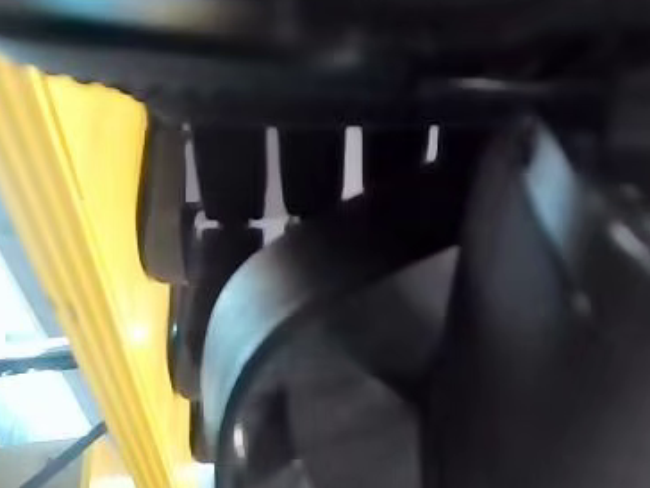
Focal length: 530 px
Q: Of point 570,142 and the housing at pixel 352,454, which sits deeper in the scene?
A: the housing at pixel 352,454
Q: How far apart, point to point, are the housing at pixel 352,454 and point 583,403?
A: approx. 4.2 cm
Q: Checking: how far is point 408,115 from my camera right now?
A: approx. 6.3 cm
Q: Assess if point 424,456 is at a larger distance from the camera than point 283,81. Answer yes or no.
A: yes
